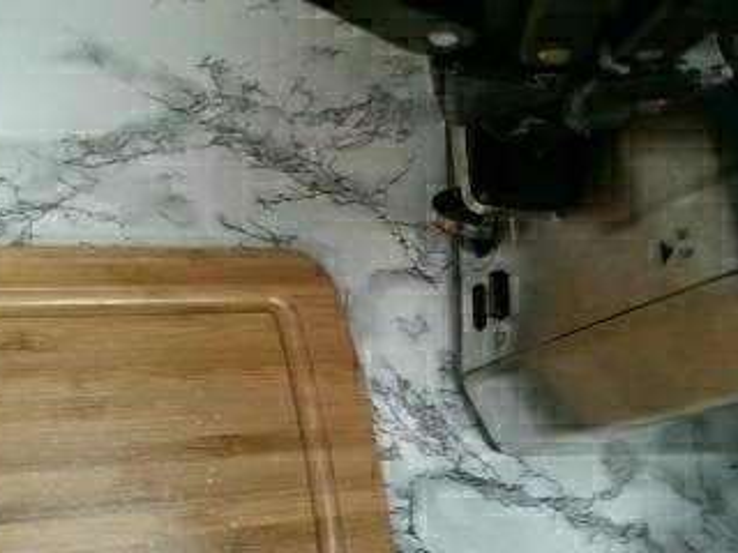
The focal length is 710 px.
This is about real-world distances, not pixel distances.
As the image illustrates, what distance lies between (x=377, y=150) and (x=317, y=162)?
2.7 cm

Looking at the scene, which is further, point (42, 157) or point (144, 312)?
point (42, 157)

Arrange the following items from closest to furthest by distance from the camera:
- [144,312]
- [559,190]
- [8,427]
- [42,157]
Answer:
[559,190]
[8,427]
[144,312]
[42,157]

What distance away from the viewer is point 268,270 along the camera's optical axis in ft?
0.852

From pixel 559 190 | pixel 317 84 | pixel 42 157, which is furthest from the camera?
pixel 317 84

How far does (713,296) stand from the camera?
142mm

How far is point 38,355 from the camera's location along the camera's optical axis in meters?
0.232

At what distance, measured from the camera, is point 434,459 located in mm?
273

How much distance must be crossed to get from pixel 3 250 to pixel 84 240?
3.0cm

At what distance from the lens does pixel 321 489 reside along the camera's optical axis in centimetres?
24.2

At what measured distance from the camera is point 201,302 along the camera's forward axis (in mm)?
250

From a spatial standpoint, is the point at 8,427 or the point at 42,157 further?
the point at 42,157

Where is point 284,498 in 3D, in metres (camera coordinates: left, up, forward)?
(0.028, -0.074, 0.238)

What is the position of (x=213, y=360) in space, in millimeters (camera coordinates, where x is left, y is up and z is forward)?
(53, -29, 245)

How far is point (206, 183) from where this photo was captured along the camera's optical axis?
282 millimetres

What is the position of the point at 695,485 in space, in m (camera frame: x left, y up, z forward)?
(-0.137, -0.088, 0.296)

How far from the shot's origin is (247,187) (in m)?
0.286

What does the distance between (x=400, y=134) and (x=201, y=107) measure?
84 millimetres

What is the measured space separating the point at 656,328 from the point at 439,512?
0.457 feet

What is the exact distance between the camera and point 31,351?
0.762 feet

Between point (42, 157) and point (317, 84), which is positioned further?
point (317, 84)

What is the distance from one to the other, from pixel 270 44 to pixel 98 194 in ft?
0.320

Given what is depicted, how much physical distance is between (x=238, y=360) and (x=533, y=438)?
10.2cm
